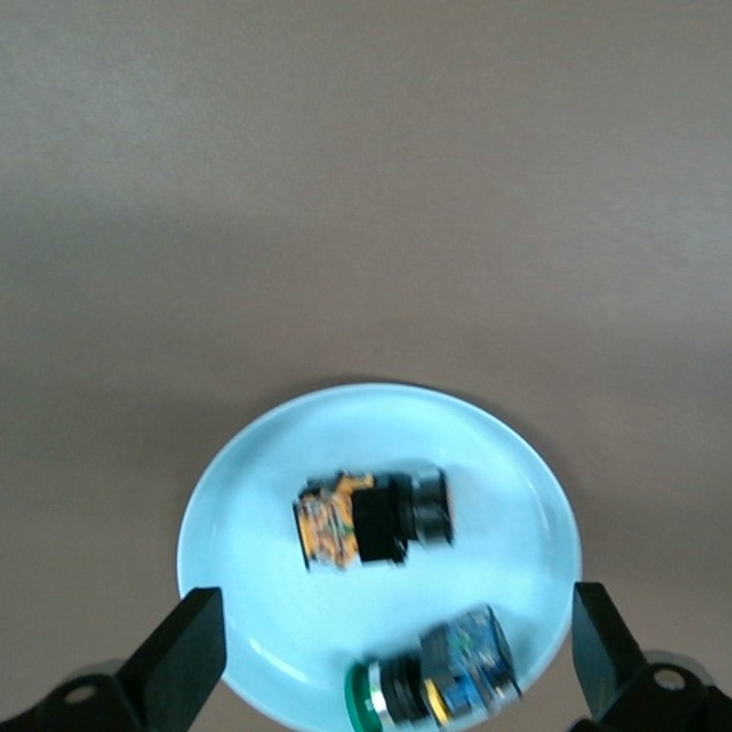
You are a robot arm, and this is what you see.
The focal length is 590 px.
Is the light blue plate near [298, 626] on the gripper's right or left side? Answer: left
How far ahead of your fingertips is the light blue plate near [298, 626], counting only the way the gripper faces? Answer: 124 mm
Please report the up or down distance, in the wrist camera image, between the gripper's pointing line and the light blue plate near [298, 626]. Answer: 76 mm down
